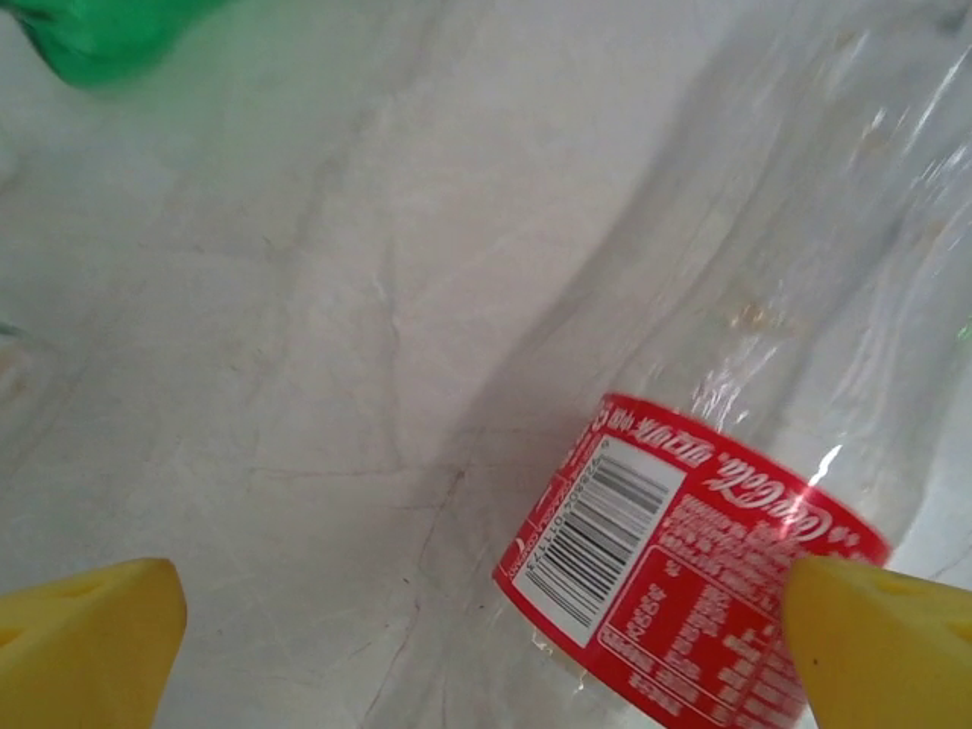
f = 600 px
> To move the green bottle at pixel (96, 41) onto the spot of the red label at pixel (653, 555) by the shortest path, which way does it go in the image, left or right?
right
> Suppose someone stood far beyond both objects, looking straight back toward the camera. Which would be farther from them, the green bottle at pixel (96, 41) or the red label at pixel (653, 555)?
the red label
> For a person standing where the camera is and facing the same way, which hand, right or left, is nearer to the red label at pixel (653, 555)?
right
> Suppose you tipped the photo onto its side so its top edge faced right. Which of the red label at pixel (653, 555) or the green bottle at pixel (96, 41) would sit nearer the left edge?
the red label
> Scanning upward from the bottom edge of the image, which of the red label at pixel (653, 555) or the green bottle at pixel (96, 41) do you hit last?
the green bottle
